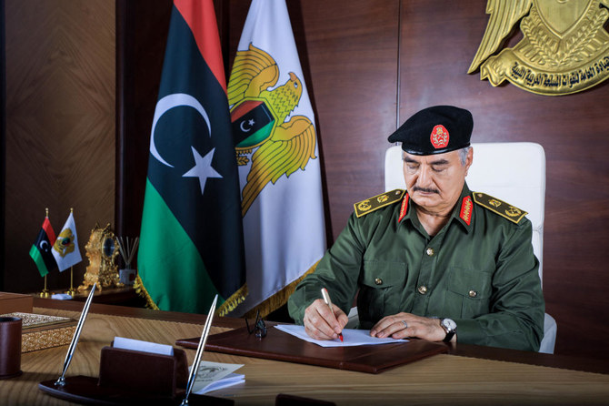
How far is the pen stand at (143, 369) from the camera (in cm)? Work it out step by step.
Opposite edges: (99, 371), (188, 374)
Physical size across the line of sight ≈ 12.9 cm
Size in pixels = √((188 − 99)² + (374 − 371)²) = 89 px
Focal length ≈ 580 px
Distance = focal length × physical size ÷ size in pixels = 580 × 12.9 ÷ 89 = 84.1 cm
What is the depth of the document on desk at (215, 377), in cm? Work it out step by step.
Opposite edges: (194, 381), (244, 381)
Physical size across the line of sight ≈ 8.0 cm
Size in pixels = 244 − 194 = 50 px
Distance = focal length × physical size ÷ size in pixels = 580 × 8.0 ÷ 50 = 92.8 cm
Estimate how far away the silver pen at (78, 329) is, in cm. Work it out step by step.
Opposite edges: (93, 284), (59, 385)
Physical size across the line of sight ≈ 17.7 cm
Size in pixels = √((93 − 59)² + (385 − 284)²) = 107 px
Distance = focal length × physical size ÷ size in pixels = 580 × 17.7 ÷ 107 = 95.9 cm
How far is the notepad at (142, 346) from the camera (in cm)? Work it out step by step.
Opposite edges: (112, 341), (173, 350)
Physical size across the line of sight ≈ 9.2 cm
Size in pixels = √((173 − 112)² + (350 − 341)²) = 62 px
Distance = focal length × physical size ÷ size in pixels = 580 × 9.2 ÷ 62 = 86.1 cm
